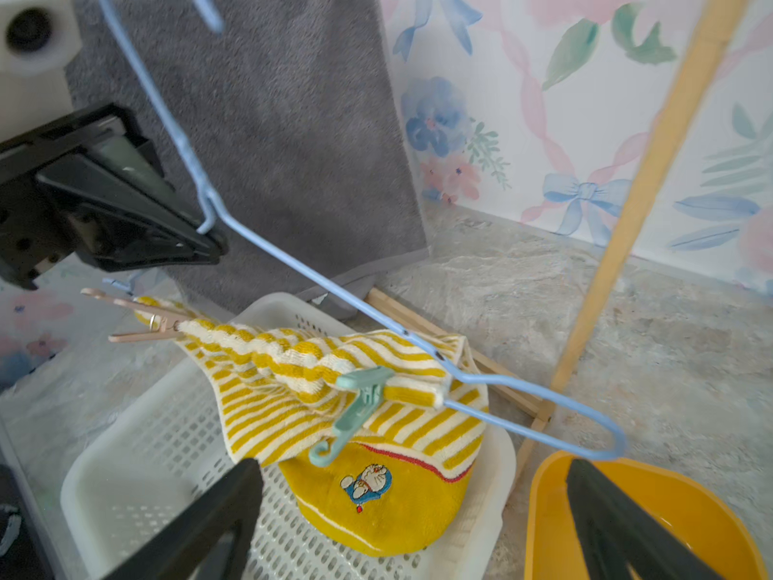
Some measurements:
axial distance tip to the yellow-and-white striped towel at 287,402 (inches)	4.1
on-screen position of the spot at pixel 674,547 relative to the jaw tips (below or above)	below
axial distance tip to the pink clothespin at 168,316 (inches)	6.3
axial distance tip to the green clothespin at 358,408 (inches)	3.1
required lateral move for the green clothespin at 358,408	left
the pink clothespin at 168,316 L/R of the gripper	left
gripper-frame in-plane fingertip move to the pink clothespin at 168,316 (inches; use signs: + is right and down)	-8.0, 1.8
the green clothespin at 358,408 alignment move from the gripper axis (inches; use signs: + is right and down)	-1.4, 2.2
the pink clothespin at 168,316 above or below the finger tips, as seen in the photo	above
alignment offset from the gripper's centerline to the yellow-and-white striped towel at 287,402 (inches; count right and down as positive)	-3.6, 3.0
